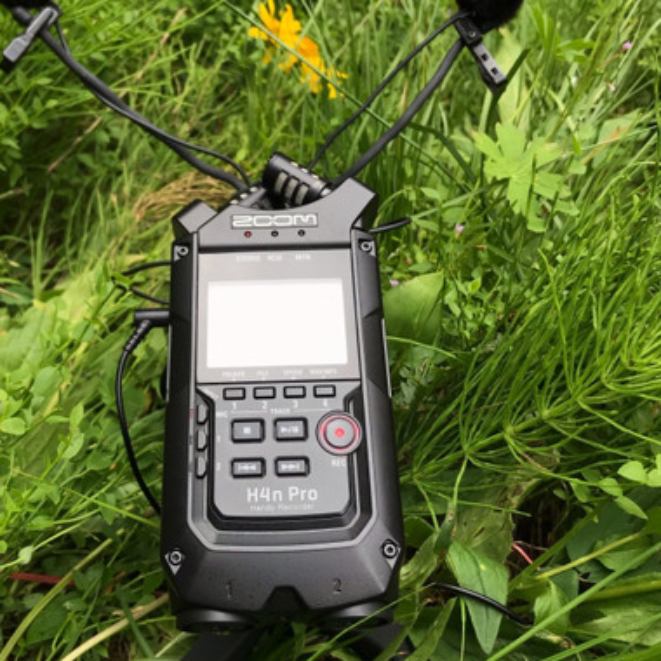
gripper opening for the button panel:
5 cm
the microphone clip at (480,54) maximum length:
3 cm
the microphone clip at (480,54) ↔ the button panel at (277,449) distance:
16 cm
